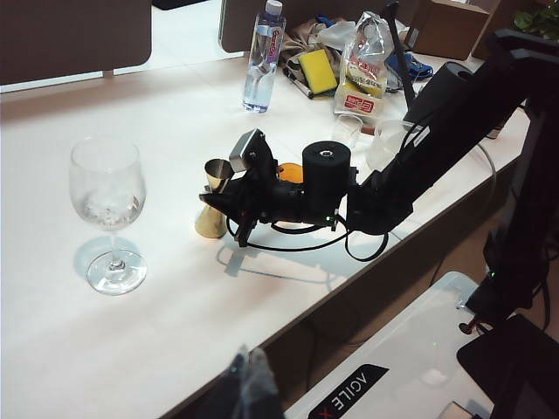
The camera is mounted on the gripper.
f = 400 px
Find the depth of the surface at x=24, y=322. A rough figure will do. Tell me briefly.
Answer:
Close to 47 cm.
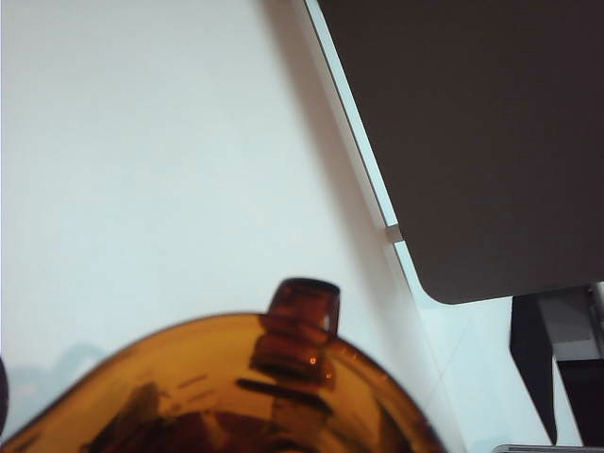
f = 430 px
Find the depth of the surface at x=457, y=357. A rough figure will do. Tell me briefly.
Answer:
Close to 63 cm.
